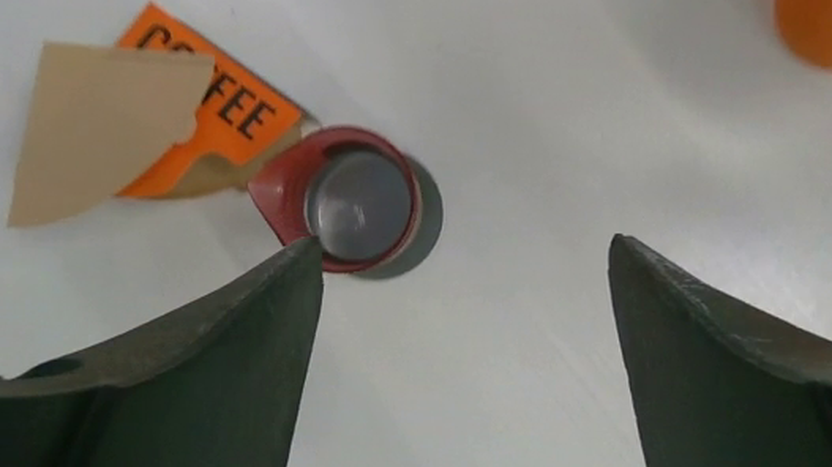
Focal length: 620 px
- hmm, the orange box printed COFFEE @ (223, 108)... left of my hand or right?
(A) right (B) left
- B
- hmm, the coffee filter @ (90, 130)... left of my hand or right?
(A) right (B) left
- B
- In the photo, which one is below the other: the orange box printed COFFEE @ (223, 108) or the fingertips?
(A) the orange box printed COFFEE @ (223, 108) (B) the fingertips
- B
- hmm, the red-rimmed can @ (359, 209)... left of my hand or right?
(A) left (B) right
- A
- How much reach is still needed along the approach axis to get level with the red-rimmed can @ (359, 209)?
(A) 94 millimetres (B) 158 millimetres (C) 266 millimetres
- B
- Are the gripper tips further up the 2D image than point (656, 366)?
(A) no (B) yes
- B
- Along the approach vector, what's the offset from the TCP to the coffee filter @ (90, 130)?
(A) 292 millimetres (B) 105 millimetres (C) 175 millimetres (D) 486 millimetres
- C
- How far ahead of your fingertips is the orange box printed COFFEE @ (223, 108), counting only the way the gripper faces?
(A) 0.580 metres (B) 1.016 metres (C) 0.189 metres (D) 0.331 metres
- C
